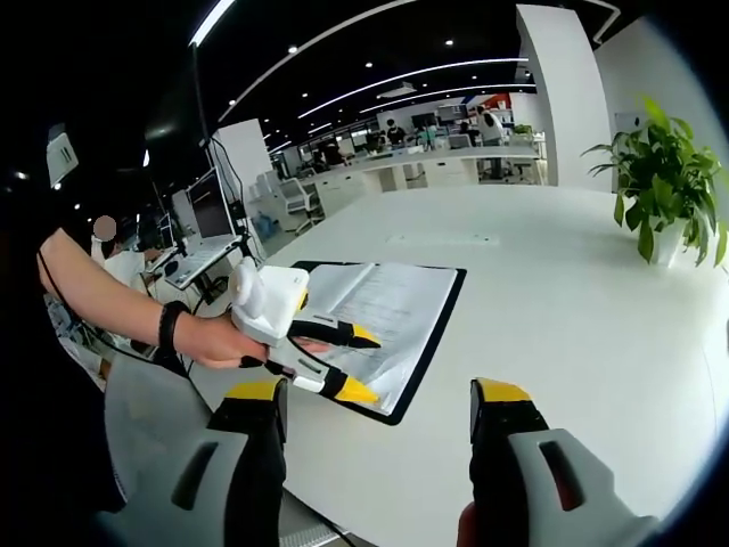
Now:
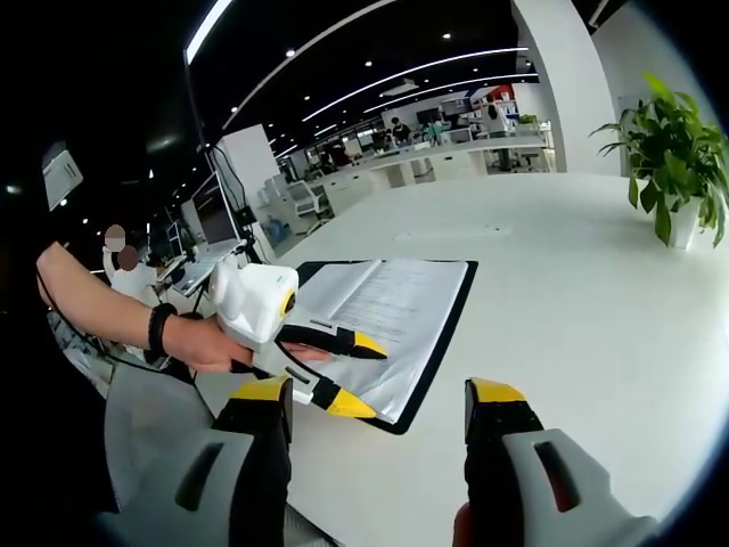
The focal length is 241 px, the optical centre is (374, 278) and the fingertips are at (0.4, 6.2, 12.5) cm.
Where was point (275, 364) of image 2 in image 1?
[289, 357]
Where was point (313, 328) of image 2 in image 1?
[317, 322]
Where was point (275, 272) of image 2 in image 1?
[291, 274]
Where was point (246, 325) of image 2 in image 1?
[266, 323]
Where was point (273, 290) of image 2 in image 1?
[292, 290]
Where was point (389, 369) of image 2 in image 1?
[383, 363]
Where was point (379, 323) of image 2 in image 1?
[374, 323]
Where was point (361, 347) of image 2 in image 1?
[360, 337]
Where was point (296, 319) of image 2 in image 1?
[302, 315]
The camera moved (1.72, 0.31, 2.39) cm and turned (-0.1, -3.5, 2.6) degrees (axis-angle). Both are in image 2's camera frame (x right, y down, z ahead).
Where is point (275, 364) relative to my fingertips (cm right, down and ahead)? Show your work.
Match in image 1: (289, 357)
Lens distortion: too large to triangulate
Depth by eye: about 20.0 cm
Right of the camera: about -9.2 cm
Down from the camera: about 7.9 cm
Offset = (right, down, depth) - fingertips = (-9.2, 7.9, 20.0) - (0.4, 6.2, 12.5) = (-9.6, 1.7, 7.5) cm
Would closing now pinch that exact spot? no
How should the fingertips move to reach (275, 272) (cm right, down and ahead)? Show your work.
Match in image 1: (291, 274)
Lens distortion: too large to triangulate
Depth by eye: about 20.0 cm
Right of the camera: about -8.7 cm
Down from the camera: about -0.5 cm
Offset = (right, down, depth) - fingertips = (-8.7, -0.5, 20.0) - (0.4, 6.2, 12.5) = (-9.1, -6.7, 7.5) cm
Would closing now pinch that exact spot? no
